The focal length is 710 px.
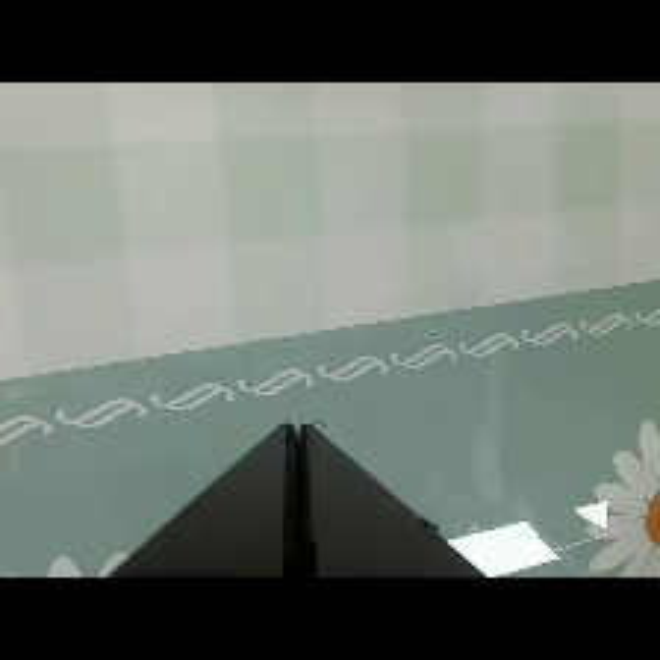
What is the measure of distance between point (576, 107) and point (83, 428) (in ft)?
0.842

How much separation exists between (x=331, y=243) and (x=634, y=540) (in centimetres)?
24.9

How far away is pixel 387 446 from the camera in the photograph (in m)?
0.319

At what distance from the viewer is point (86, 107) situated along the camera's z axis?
0.246 metres

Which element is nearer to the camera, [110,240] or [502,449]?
[110,240]

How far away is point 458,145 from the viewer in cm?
30.5

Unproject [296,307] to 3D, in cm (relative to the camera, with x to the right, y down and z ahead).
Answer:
(-0.5, -1.4, 29.0)

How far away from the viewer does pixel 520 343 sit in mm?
338

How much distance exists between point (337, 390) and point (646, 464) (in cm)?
19.5

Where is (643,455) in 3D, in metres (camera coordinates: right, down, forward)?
(0.182, 0.062, 0.383)

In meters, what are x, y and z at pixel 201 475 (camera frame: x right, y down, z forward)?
(-0.043, 0.055, 0.287)

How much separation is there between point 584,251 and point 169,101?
0.208 m

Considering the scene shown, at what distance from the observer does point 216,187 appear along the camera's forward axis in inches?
10.56

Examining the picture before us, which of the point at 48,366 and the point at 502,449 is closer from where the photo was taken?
the point at 48,366

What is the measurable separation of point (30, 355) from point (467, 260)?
0.187m

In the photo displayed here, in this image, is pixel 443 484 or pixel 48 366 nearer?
pixel 48 366

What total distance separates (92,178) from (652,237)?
272mm

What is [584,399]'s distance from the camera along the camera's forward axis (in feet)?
1.181

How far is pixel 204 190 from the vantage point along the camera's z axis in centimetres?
26.7

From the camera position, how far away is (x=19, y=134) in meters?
0.239

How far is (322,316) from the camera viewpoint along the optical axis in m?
0.296
